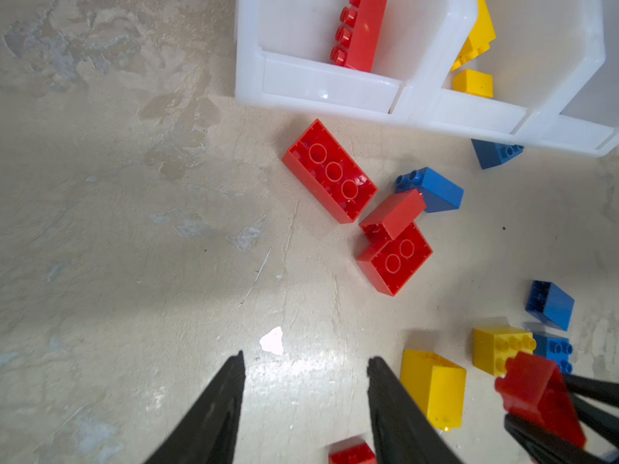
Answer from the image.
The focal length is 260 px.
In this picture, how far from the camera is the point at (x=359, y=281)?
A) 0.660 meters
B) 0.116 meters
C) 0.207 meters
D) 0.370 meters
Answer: C
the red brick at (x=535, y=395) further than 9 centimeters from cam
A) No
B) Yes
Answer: B
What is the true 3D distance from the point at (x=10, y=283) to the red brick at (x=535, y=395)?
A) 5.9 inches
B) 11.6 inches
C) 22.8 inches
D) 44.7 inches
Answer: B
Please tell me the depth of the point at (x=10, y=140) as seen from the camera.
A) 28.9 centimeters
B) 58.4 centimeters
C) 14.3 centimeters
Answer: C
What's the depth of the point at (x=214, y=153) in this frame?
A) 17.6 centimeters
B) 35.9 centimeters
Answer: A
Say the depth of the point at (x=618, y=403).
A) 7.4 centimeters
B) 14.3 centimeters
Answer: B
